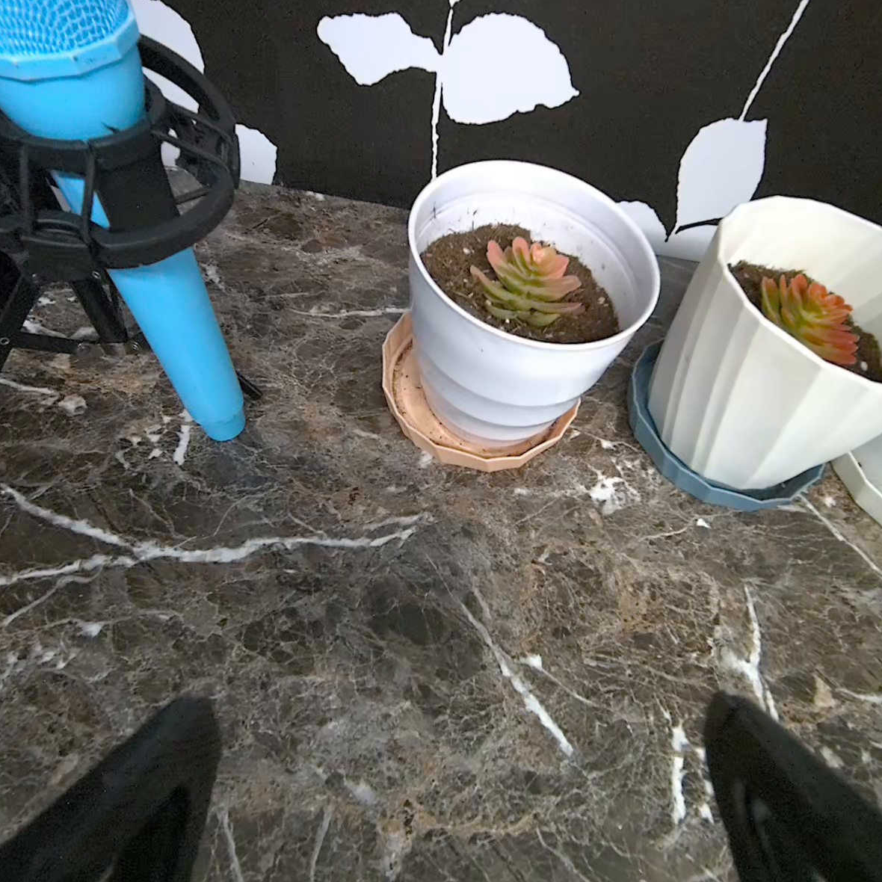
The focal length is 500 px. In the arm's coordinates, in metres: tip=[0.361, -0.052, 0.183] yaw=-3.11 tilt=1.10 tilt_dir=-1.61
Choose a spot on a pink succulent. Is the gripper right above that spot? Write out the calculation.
Pink succulent: pixel (522, 285)
Where the gripper would land: (410, 780)
Error right in the picture ≈ 0.042 m
Error up in the picture ≈ 0.200 m
Picture right, in the arm's axes = (cos(yaw), sin(yaw)) = (cos(-3.11), sin(-3.11)) = (-1.000, -0.032)
Picture up, in the arm's axes = (-sin(yaw), cos(yaw)) = (0.032, -1.000)
Move = error right · picture right + error up · picture up = 0.042 · (-1.000, -0.032) + 0.200 · (0.032, -1.000) = (-0.036, -0.201) m
New position = tip + move = (0.361, -0.052) + (-0.036, -0.201) = (0.325, -0.253) m
Distance to move = √((-0.036)² + (-0.201)²) = 0.204 m
Lined up (within 0.02 m)? 0.204 ≥ 0.02, so no
